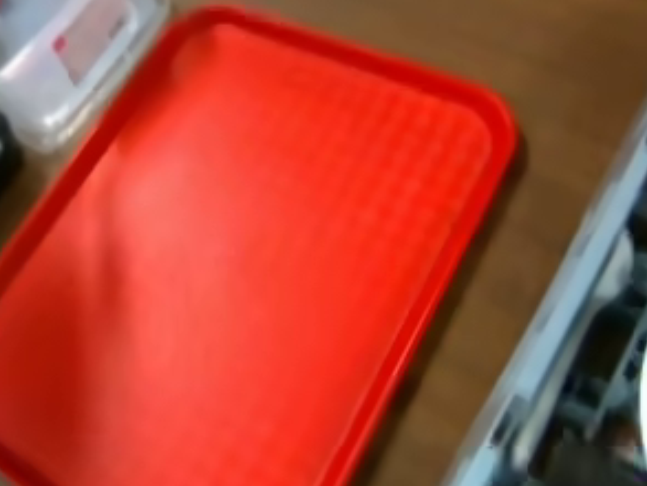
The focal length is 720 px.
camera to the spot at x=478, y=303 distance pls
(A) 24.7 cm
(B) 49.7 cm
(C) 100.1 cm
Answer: B
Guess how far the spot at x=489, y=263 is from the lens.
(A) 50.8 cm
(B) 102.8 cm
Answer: A
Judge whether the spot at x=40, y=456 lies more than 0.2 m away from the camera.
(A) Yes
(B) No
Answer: A
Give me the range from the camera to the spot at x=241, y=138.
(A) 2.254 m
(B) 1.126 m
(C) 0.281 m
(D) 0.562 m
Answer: D
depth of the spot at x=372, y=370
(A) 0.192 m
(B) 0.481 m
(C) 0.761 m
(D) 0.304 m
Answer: B
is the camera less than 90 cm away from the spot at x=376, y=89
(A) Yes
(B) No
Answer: A
